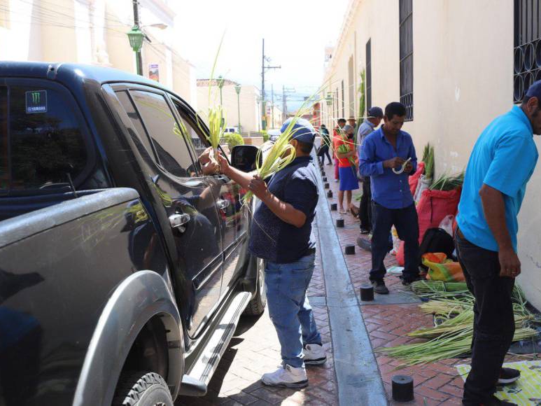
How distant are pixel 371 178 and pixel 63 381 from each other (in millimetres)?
4738

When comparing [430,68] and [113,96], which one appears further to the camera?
[430,68]

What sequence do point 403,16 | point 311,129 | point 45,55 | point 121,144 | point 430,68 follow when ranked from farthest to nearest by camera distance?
point 45,55 → point 403,16 → point 430,68 → point 311,129 → point 121,144

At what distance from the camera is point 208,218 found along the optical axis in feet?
11.4

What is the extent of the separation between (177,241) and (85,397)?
116 centimetres

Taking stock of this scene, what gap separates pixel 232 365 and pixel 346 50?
2513 cm

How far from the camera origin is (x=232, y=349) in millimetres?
4692

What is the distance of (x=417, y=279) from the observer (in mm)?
6113

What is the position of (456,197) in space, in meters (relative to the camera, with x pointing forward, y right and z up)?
(6.40, 2.11, 0.06)

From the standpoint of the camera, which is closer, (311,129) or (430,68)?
(311,129)

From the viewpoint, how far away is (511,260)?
3.03 meters

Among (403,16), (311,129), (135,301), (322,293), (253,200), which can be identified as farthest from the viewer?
(403,16)

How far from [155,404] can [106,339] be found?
0.51 meters

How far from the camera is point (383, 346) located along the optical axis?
4571 mm

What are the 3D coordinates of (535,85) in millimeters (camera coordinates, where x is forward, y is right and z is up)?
(3157, 1480, 660)

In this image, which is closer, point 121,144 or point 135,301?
point 135,301

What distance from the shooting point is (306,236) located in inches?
144

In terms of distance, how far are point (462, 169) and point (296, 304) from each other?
13.6 feet

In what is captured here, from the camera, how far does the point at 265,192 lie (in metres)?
3.35

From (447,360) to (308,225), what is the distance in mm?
1586

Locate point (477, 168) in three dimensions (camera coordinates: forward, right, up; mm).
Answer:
(3219, 1180, 197)

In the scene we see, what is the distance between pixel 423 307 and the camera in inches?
207

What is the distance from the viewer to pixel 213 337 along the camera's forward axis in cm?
347
